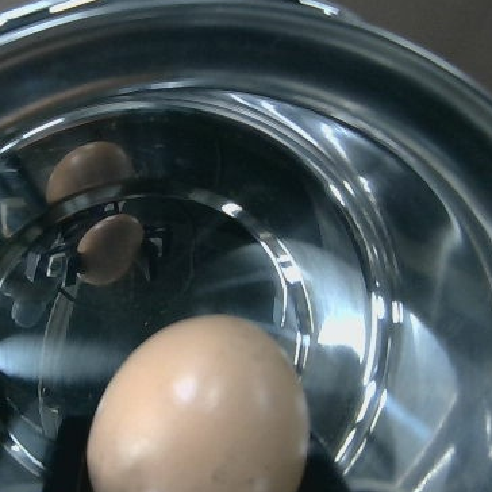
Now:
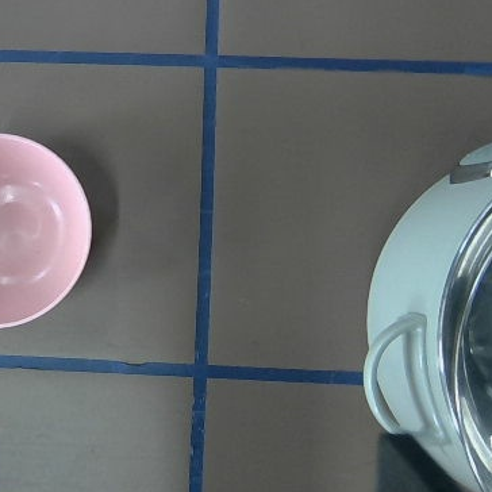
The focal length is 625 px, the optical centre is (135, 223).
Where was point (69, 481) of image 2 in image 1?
out of view
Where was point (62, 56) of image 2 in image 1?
out of view
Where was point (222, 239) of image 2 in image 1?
out of view
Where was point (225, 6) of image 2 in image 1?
out of view
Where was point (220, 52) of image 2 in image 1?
out of view
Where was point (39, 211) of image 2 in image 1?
out of view
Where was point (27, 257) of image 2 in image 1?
out of view
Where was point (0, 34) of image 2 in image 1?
out of view
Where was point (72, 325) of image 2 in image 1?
out of view
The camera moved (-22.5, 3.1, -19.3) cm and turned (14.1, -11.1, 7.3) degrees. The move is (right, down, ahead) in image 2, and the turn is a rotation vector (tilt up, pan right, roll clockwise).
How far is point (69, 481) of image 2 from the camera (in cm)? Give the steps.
In image 1: out of view, so can't triangulate
Estimated depth ≈ 47.5 cm
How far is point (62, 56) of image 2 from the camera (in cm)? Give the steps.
In image 1: out of view, so can't triangulate
Estimated depth ≈ 49.0 cm
